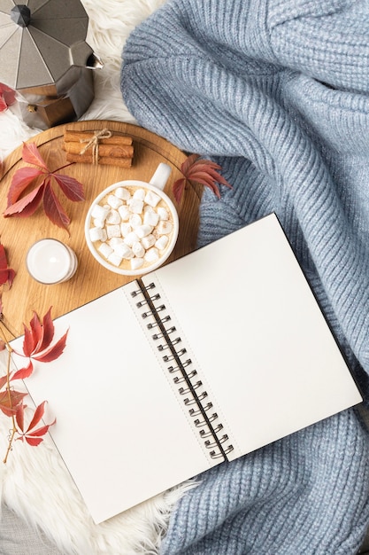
Taking depth into account, the bundle of cinnamon sticks @ (98, 148) and the white candle @ (50, 261) are thirteen centimetres apart.
In this image, the depth of pixel (280, 312) is roughly eighty-seven centimetres.
The real-world distance between the open notebook @ (191, 369) and the white ceramic mug @ (106, 231) is approximately seventeen centimetres.
The blank white page @ (257, 335) and the twine bow @ (95, 143) sit about twenty-six centimetres from each other.
The white candle @ (50, 261) has a depth from the camera of eighty-seven centimetres.
The white ceramic mug @ (106, 231) is at a depth of eighty-four centimetres.
In camera coordinates, the open notebook @ (191, 369) has a depth of eighty-eight centimetres.
